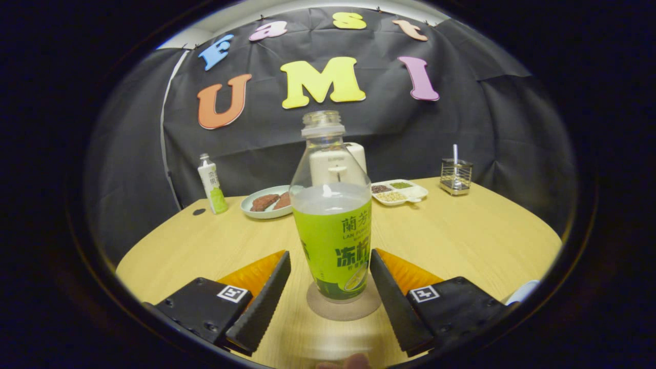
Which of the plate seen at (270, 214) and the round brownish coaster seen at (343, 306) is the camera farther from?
plate
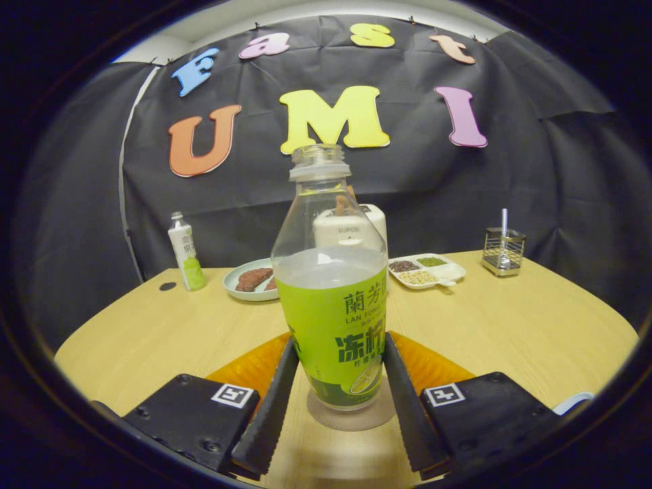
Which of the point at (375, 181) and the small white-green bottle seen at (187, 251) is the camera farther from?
point at (375, 181)
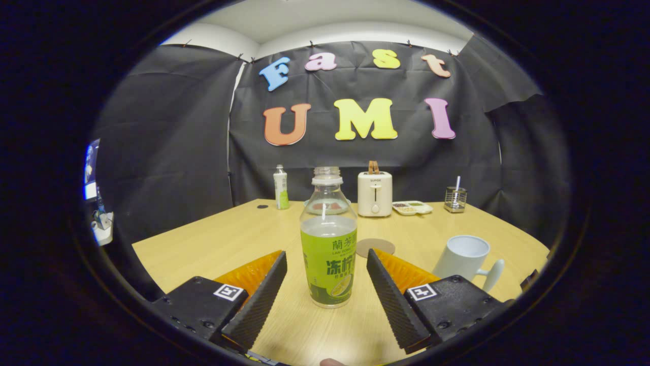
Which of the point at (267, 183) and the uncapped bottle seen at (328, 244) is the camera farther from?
point at (267, 183)
